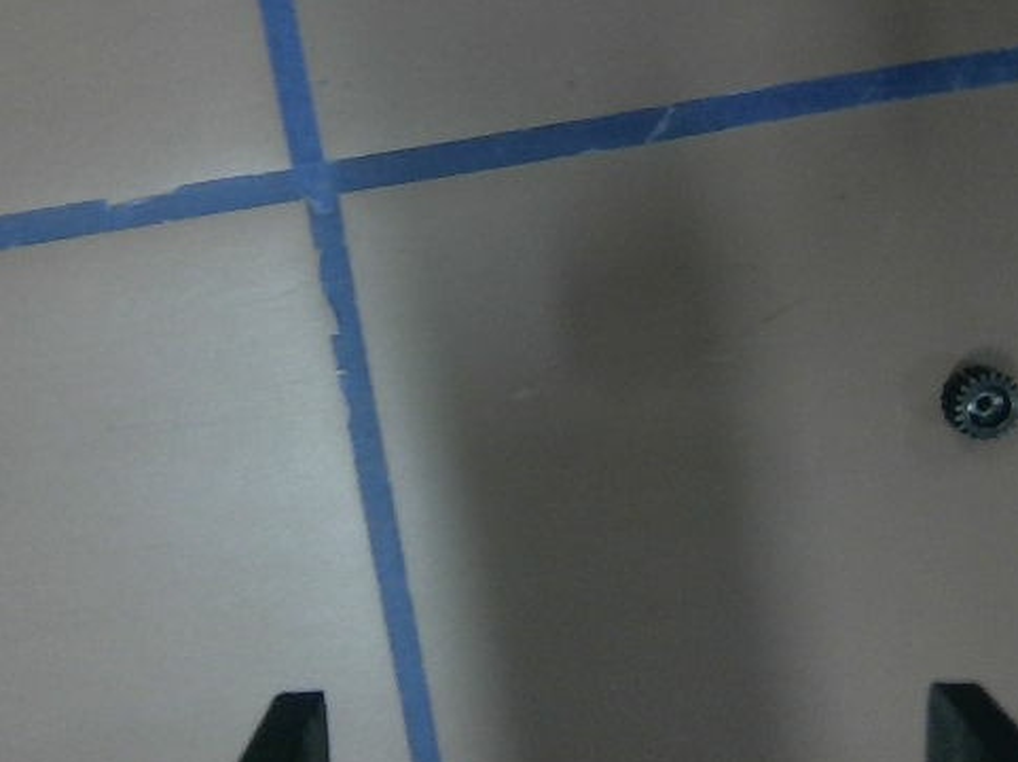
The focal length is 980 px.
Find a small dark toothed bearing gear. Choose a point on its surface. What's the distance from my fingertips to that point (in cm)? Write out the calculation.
Where the fingertips would meet: pixel (621, 707), depth ≈ 16.0 cm
Small dark toothed bearing gear: pixel (985, 403), depth ≈ 30.1 cm
Forward = object depth - fingertip depth = 30.1 - 16.0 = 14.1 cm
Right of the fingertips ≈ 12.3 cm
Down from the fingertips ≈ -4.3 cm
Total distance = √(forward² + right² + down²) = √(14.1² + 12.3² + (-4.3)²) = 19.2 cm
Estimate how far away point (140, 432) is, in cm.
30.9
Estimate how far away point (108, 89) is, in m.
0.287
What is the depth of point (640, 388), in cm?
30.5
